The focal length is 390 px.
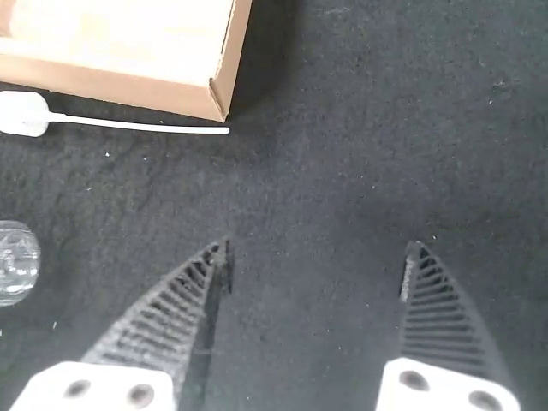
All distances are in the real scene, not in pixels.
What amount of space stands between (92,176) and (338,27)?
6.21 inches

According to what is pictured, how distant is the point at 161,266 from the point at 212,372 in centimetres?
6.0

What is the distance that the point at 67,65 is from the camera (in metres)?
0.172

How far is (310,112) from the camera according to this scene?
0.210 m

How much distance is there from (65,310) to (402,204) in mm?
187

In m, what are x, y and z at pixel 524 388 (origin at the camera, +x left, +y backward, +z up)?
(-0.125, -0.190, -0.092)

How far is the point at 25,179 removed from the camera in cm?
21.7

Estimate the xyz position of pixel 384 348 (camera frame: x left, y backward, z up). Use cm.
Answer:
(-5.8, -19.6, -7.4)

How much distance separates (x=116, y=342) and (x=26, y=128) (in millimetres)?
168

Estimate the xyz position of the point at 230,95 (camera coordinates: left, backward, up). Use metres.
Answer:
(0.021, -0.207, 0.057)

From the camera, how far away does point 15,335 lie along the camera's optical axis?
20.9cm

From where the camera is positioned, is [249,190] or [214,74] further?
[249,190]

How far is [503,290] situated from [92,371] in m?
0.192

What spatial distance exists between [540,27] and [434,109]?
73mm

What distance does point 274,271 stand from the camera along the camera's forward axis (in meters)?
0.203

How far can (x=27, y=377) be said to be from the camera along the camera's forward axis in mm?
206

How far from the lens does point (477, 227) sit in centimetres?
19.9

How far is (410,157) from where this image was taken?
0.204 meters

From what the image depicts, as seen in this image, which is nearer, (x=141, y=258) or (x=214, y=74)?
(x=214, y=74)

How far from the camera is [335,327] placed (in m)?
0.198

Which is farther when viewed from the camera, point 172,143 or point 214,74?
point 172,143
